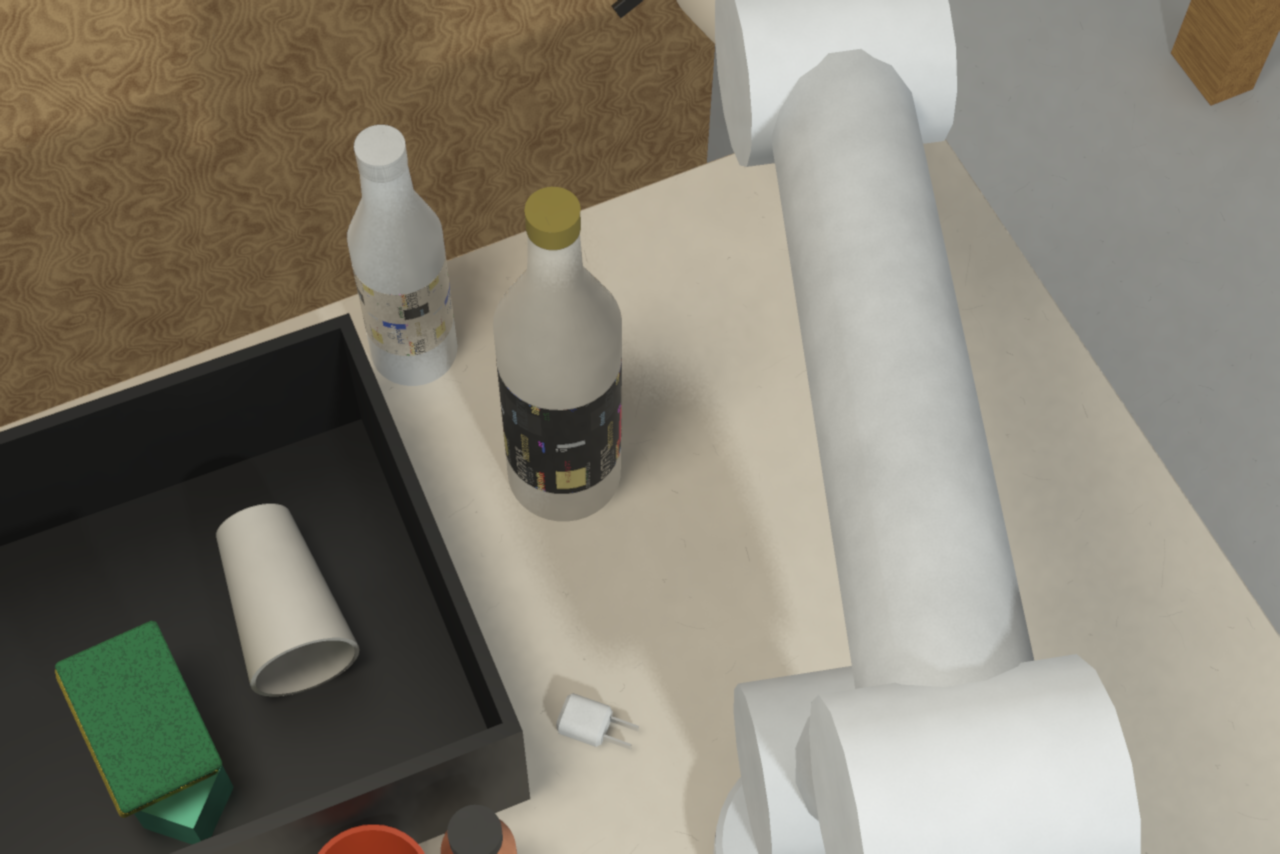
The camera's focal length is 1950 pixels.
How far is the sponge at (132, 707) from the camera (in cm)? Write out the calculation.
True span: about 9.6 cm
Opposite edges: (103, 642), (173, 794)
Apparent span = sqrt((173 - 103)^2 + (794 - 642)^2) = 167 px
Distance = focal length * true span / apparent span = 1950 * 9.6 / 167 = 112.1 cm
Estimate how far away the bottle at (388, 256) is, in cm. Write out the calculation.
True span: about 5.9 cm
Opposite edges: (352, 262), (444, 247)
Apparent span = sqrt((444 - 352)^2 + (262 - 247)^2) = 93 px
Distance = focal length * true span / apparent span = 1950 * 5.9 / 93 = 123.7 cm
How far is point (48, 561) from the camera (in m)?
1.271
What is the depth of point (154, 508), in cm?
129.0
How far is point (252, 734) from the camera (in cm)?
121.5
